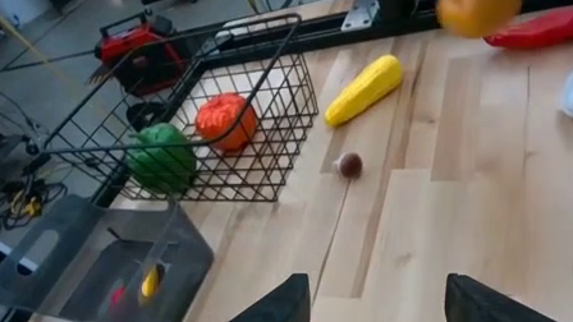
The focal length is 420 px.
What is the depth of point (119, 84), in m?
2.930
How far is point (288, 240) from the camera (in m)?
0.432
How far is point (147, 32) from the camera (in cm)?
262.2
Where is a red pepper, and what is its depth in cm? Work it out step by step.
Location: (565, 24)
Edges: (548, 13), (555, 44)
Span in pixels = √((555 - 548)² + (44 - 13)²) = 32 px
True span ≈ 3.7 cm
Distance = focal length · true span / span in pixels = 420 · 3.7 / 32 = 48.6 cm
